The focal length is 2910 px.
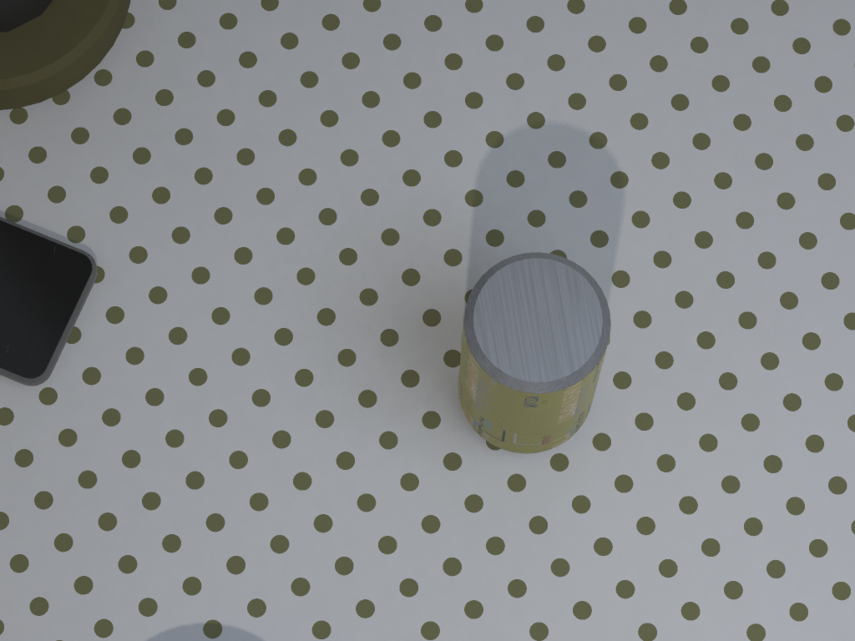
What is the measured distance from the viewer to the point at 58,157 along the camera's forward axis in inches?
57.03

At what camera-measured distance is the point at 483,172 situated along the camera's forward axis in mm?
1449

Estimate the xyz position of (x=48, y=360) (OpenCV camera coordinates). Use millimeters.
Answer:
(-184, 19, 1411)

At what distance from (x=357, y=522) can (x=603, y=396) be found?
0.135m

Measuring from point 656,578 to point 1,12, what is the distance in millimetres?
418

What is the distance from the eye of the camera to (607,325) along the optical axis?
1303mm

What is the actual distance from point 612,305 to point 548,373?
0.476ft

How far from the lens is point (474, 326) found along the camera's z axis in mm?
1300

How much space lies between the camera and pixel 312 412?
4.637ft

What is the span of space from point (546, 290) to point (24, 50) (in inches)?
11.95

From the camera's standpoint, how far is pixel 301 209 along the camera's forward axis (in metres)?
1.443

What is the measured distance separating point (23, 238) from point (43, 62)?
0.087 metres

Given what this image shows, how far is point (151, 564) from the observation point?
1391 millimetres

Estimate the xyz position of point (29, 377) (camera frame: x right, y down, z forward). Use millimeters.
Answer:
(-193, 28, 1408)

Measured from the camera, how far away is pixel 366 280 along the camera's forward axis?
143.3 centimetres

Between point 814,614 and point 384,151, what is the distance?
0.312m

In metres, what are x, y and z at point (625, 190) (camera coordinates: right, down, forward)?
(0.099, -0.065, 1.448)

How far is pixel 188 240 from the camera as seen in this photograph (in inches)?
56.58
